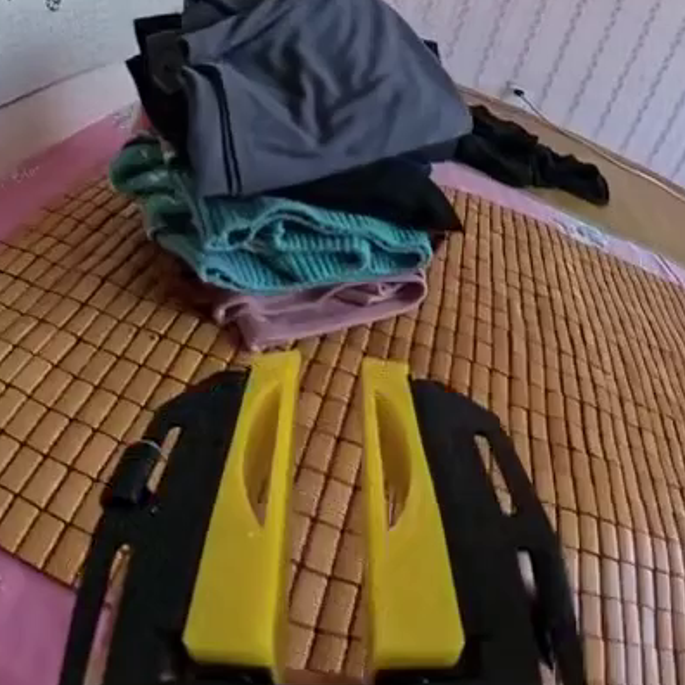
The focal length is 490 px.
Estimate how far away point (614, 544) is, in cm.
44.9
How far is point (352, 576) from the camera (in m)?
0.377
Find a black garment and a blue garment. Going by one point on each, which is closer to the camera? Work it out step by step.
Black garment: pixel (504, 149), depth ≈ 113.3 cm
Blue garment: pixel (267, 243), depth ≈ 45.4 cm
Depths: 45.4 < 113.3
Closer: blue garment
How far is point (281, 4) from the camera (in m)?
0.400
